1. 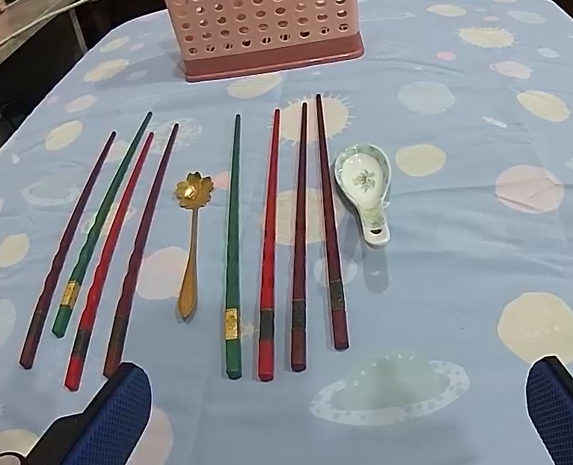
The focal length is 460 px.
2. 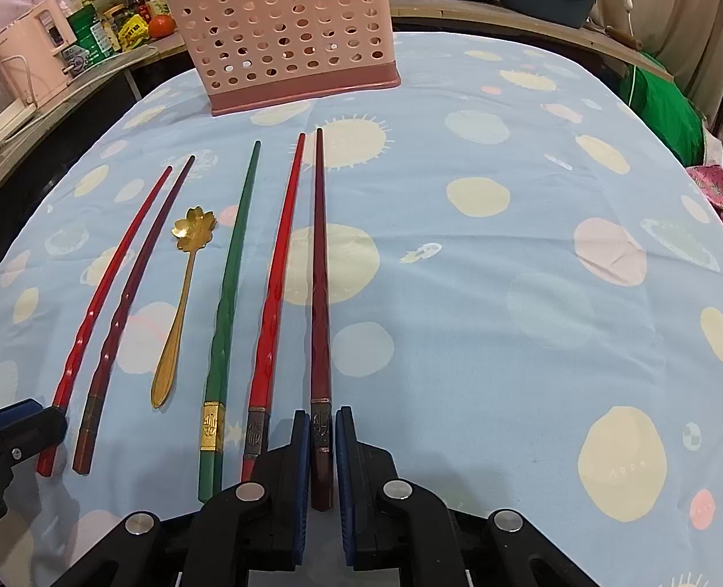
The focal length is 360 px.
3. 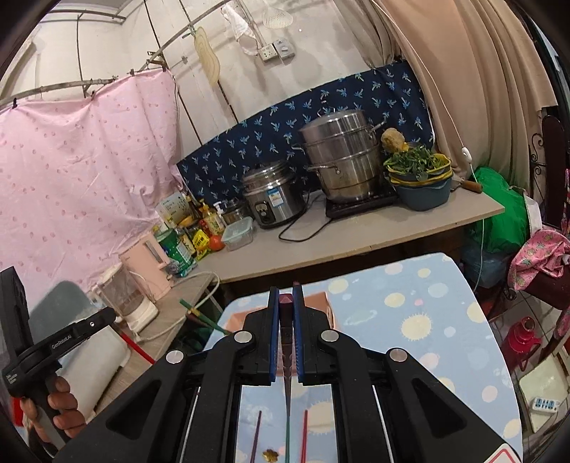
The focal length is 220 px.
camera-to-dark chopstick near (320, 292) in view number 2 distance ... 15.8 cm
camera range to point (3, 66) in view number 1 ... 71.8 cm
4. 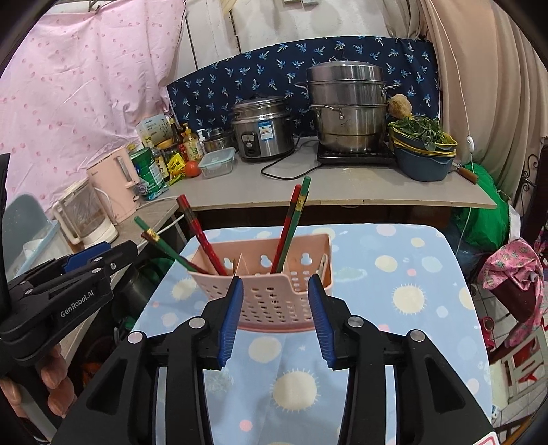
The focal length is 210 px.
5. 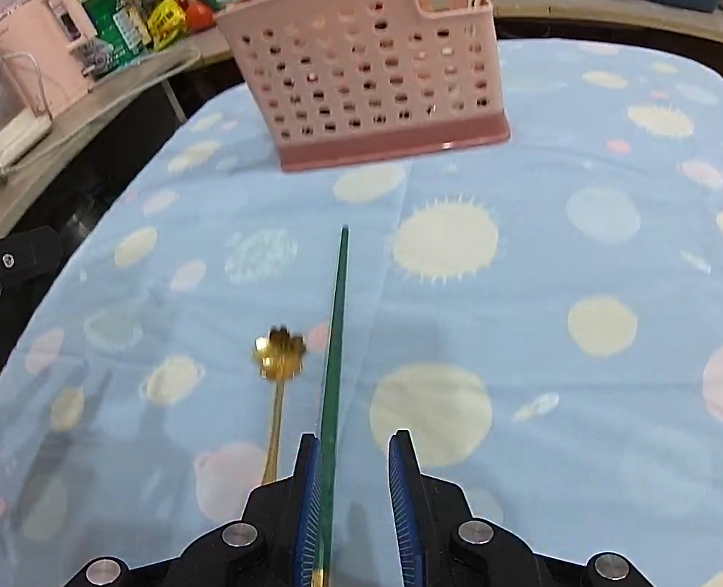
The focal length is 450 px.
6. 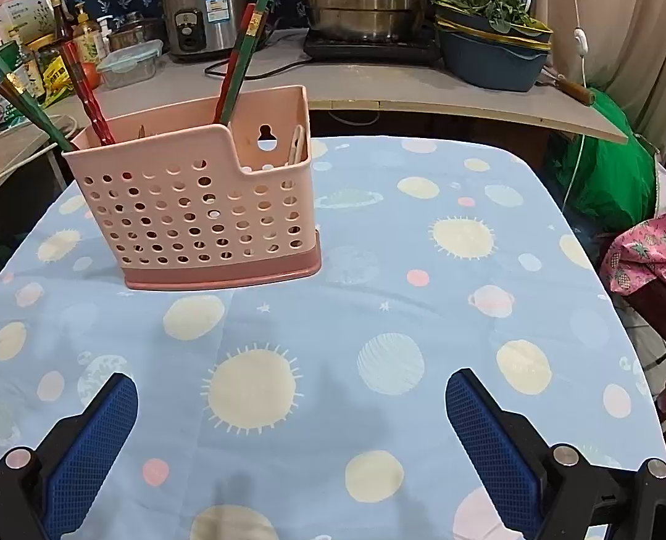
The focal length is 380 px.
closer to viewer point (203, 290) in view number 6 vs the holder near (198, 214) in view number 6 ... the holder near (198, 214) in view number 6
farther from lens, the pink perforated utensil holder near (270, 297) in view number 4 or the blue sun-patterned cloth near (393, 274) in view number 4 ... the blue sun-patterned cloth
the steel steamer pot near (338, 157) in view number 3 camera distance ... 70.3 cm
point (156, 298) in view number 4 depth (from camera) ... 42.1 cm
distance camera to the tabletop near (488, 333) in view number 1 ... 21.9 cm
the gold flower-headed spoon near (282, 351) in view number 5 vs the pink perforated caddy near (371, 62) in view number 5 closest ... the gold flower-headed spoon
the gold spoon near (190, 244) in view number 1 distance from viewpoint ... 30.1 cm
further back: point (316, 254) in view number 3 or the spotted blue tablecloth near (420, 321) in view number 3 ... point (316, 254) in view number 3
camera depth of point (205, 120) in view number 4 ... 108.1 cm
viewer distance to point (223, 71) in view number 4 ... 84.8 cm
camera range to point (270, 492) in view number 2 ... 6.6 cm
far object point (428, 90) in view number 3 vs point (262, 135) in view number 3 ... point (262, 135) in view number 3
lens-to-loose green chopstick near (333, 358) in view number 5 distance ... 22.2 cm
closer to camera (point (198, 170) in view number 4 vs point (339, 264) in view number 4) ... point (339, 264) in view number 4
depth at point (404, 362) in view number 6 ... 26.4 cm
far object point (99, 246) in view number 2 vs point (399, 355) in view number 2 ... point (99, 246) in view number 2
